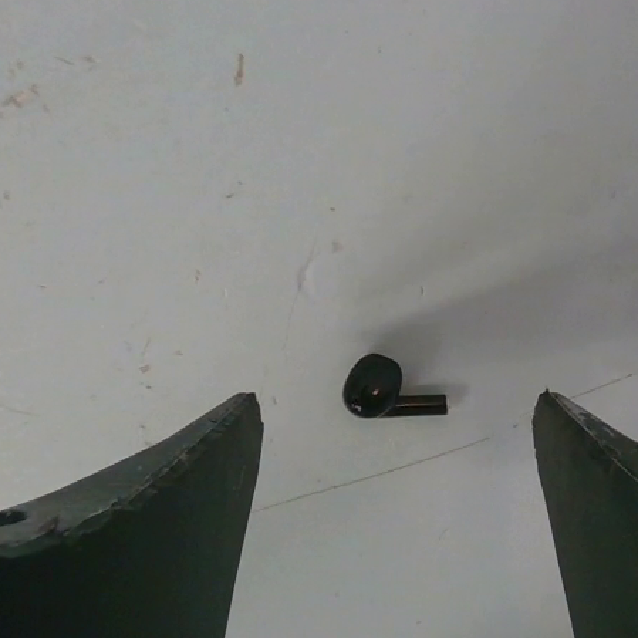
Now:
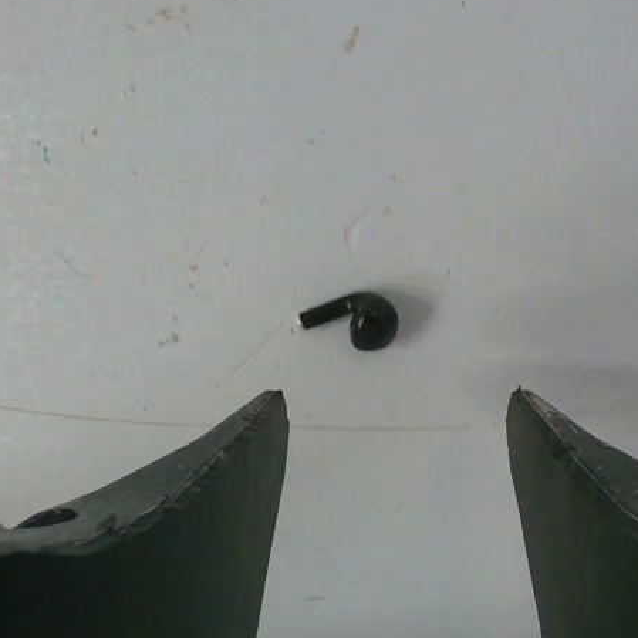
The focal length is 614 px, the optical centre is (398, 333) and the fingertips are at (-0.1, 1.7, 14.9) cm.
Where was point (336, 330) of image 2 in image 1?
[325, 391]
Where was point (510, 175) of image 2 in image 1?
[456, 168]
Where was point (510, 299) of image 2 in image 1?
[496, 297]
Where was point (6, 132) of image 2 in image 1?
out of view
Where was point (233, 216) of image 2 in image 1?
[170, 301]
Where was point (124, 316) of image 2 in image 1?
[86, 441]
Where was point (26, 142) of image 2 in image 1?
out of view
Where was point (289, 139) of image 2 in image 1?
[204, 201]
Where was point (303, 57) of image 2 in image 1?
[190, 106]
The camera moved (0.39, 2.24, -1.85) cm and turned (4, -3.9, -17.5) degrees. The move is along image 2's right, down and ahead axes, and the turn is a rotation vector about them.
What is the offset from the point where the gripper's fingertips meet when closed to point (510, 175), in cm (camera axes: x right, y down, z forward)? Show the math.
Same point in image 1: (456, 168)
Lens distortion: small
With the camera's turn undone = (456, 168) rotated by (-4, 3.9, 17.5) degrees = (537, 242)
Parallax in y = 242 - 175 = 67 px
Pixels from centre = 242 - 333 = -91 px
Depth = (focal length * move down - pixels from centre * move ahead) / parallax = (614 * 2.24 - (-91) * (-1.85)) / 67 = (1375.36 - 168.35) / 67 = 1207.01 / 67 = 18.0 cm
Right of the camera = (x - centre x) * depth / focal length = (510 - 398) * 18.0 / 614 = 3.3 cm
Down from the camera = (y - centre y) * depth / focal length = (175 - 333) * 18.0 / 614 = -4.6 cm
Offset = (right, down, depth) - fingertips = (3.3, -4.6, 18.0) - (-0.1, 1.7, 14.9) = (3.4, -6.3, 3.1) cm
Between the fingers? no
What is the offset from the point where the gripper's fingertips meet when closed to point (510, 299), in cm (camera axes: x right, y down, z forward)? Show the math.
Same point in image 1: (496, 297)
Lens distortion: small
With the camera's turn undone = (496, 297) rotated by (-4, 3.9, 17.5) degrees = (539, 377)
Parallax in y = 377 - 299 = 78 px
Pixels from centre = 377 - 333 = 44 px
Depth = (focal length * move down - pixels from centre * move ahead) / parallax = (614 * 2.24 - 44 * (-1.85)) / 78 = (1375.36 - (-81.4)) / 78 = 1456.76 / 78 = 18.7 cm
Right of the camera = (x - centre x) * depth / focal length = (510 - 398) * 18.7 / 614 = 3.4 cm
Down from the camera = (y - centre y) * depth / focal length = (299 - 333) * 18.7 / 614 = -1.0 cm
Offset = (right, down, depth) - fingertips = (3.4, -1.0, 18.7) - (-0.1, 1.7, 14.9) = (3.5, -2.7, 3.8) cm
Between the fingers? no
